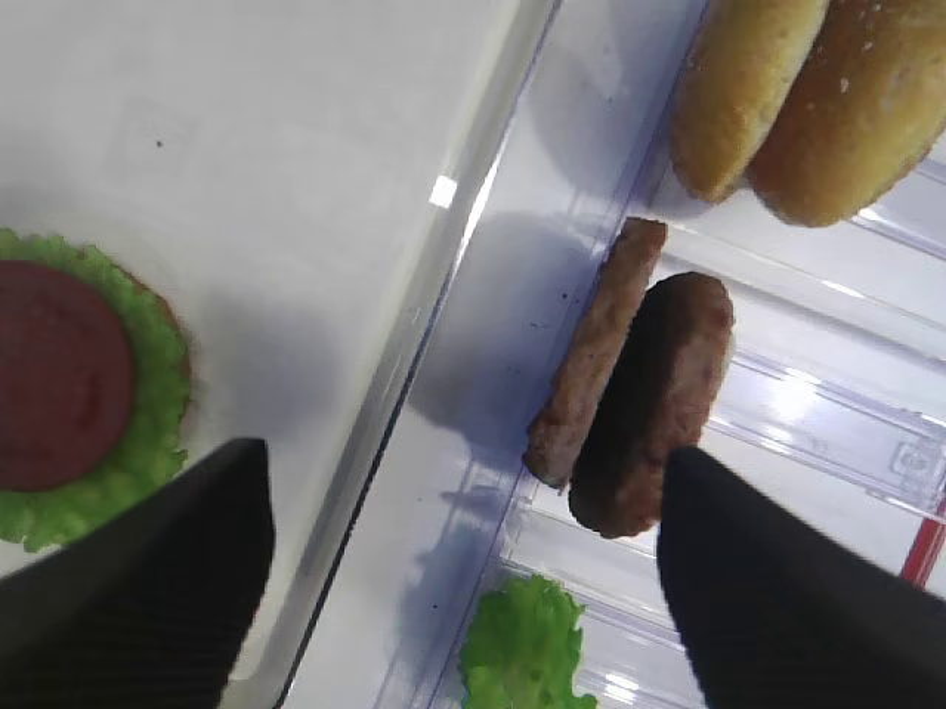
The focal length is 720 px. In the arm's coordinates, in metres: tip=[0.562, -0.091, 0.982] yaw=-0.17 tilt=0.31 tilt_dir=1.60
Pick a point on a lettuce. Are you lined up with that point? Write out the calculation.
Lettuce: pixel (37, 520)
Spot straight below the gripper: (498, 360)
Gap right in the picture ≈ -0.171 m
Gap up in the picture ≈ -0.058 m
Picture right, in the arm's axes = (cos(yaw), sin(yaw)) = (cos(-0.17), sin(-0.17)) = (0.986, -0.169)
Picture up, in the arm's axes = (-sin(yaw), cos(yaw)) = (0.169, 0.986)
Move = gap right × picture right + gap up × picture up = -0.171 × (0.986, -0.169) + (-0.058) × (0.169, 0.986) = (-0.178, -0.028) m
Target = tip + move = (0.562, -0.091) + (-0.178, -0.028) = (0.384, -0.119) m
Length of the move = √((-0.178)² + (-0.028)²) = 0.180 m
Lined up (within 0.02 m)? 0.180 ≥ 0.02, so no
